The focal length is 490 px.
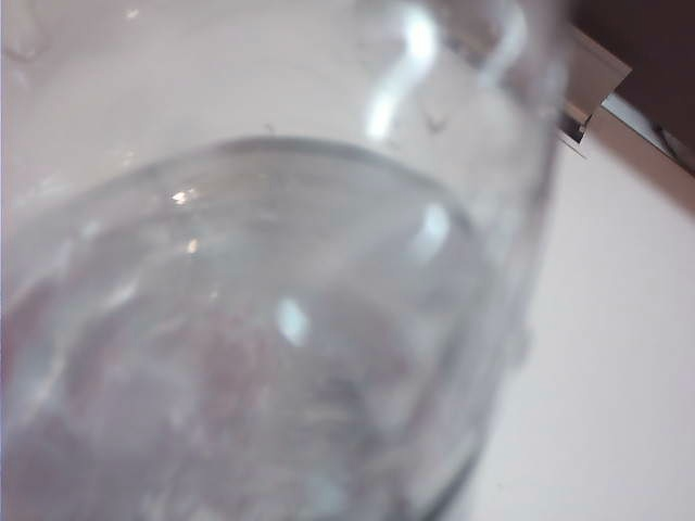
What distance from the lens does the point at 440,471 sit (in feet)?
0.567

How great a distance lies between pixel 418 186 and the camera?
30.8 cm

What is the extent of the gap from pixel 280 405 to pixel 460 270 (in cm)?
12.9

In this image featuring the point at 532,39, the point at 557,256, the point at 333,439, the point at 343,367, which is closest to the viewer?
the point at 333,439

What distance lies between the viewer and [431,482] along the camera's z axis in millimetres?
169

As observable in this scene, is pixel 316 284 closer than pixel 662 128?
Yes

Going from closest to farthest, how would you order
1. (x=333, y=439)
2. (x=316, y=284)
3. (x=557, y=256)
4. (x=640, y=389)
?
(x=333, y=439) → (x=316, y=284) → (x=640, y=389) → (x=557, y=256)

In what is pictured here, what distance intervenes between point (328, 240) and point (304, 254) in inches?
0.70

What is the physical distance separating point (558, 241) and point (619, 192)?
0.141 metres

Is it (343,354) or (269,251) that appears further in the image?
(269,251)

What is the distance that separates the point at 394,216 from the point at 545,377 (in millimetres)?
113

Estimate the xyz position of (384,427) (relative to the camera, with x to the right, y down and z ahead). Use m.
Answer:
(0.011, 0.060, 0.176)

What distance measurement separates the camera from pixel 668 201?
0.457m

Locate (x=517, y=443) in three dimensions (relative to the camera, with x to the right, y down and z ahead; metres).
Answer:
(0.067, 0.076, 0.205)

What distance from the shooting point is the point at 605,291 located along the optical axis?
0.311 meters

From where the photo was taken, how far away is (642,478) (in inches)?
8.81

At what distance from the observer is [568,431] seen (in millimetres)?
221

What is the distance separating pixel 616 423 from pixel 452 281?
10.3 cm

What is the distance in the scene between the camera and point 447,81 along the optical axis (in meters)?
0.414

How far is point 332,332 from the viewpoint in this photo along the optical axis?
7.96 inches

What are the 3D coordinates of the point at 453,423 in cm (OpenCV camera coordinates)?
(3.8, 6.2, 18.7)

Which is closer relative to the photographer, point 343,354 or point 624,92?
point 343,354
